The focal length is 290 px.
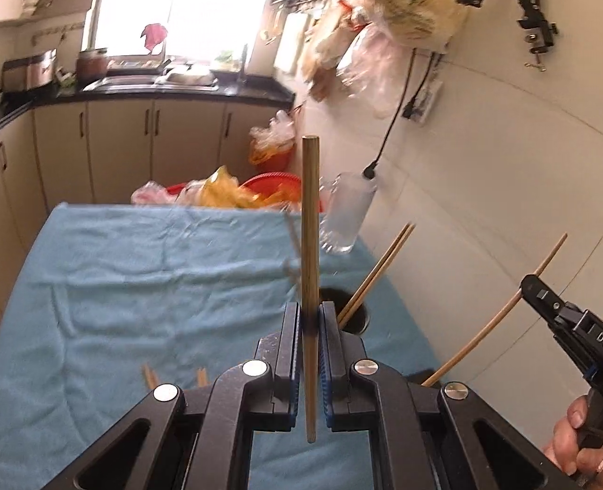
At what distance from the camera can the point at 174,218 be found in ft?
1.81

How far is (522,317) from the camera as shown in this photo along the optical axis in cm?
38.6

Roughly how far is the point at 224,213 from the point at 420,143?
1.566 feet

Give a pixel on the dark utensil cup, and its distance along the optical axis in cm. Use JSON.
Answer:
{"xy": [352, 314], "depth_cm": 35.9}

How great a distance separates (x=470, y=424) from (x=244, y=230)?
0.55m

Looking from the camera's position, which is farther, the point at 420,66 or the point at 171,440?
the point at 420,66

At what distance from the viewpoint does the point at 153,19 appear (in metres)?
1.26

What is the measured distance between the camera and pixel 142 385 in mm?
286

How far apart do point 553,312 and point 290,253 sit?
1.511 ft

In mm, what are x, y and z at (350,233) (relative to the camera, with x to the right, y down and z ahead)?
(98, -23, 583)

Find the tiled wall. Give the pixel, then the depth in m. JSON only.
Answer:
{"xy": [524, 157], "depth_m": 0.374}

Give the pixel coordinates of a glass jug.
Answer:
(348,217)

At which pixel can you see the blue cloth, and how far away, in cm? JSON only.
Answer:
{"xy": [124, 280], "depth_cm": 39.8}

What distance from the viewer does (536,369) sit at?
34.4 cm

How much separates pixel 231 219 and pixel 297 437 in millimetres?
440

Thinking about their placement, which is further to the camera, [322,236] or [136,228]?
[322,236]

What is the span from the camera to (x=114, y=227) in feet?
1.58

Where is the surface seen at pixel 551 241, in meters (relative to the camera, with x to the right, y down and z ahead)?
(0.401, -0.002, 0.337)

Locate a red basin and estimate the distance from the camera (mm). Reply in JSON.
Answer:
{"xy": [272, 182], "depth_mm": 1034}

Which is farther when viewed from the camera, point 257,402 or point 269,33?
point 269,33

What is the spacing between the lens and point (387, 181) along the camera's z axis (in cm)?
73.8

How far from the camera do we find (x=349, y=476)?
10.22 inches

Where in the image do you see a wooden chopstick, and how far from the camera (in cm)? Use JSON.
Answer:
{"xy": [310, 233], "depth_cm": 10.9}
